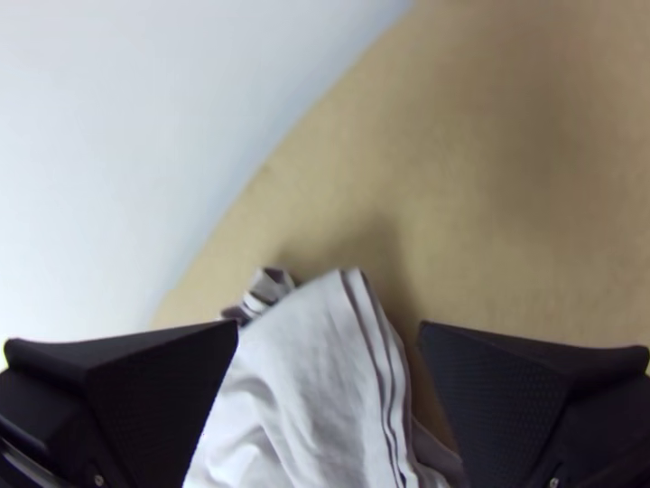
The photo places the surface at [220, 285] at a depth of 0.324m.
Measured from the camera, the surface at [174, 129] is 0.278m away.
The surface at [271, 221] sits 0.301m from the camera.
The surface at [308, 25] is at a depth of 0.269m.
In camera coordinates, the surface at [441, 67] has a depth of 0.228m.
